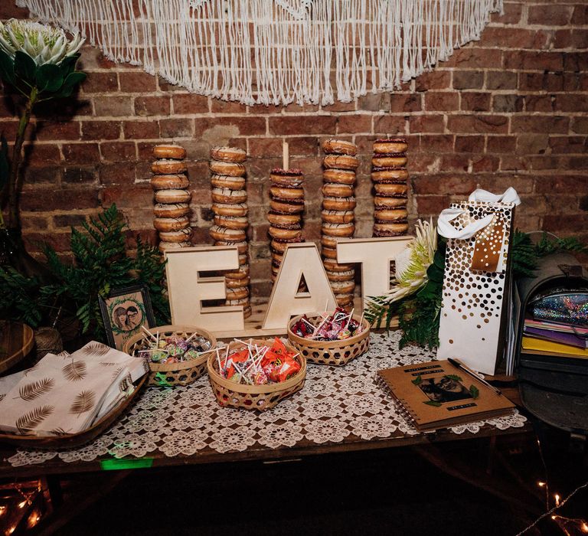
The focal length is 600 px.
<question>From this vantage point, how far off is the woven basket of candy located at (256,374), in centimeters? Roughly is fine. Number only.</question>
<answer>118</answer>
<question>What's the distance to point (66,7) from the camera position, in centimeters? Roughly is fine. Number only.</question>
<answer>151</answer>
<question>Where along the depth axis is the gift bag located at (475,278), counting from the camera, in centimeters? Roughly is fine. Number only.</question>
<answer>126</answer>
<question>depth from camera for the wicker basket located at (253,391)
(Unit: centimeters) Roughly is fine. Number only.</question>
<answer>112</answer>
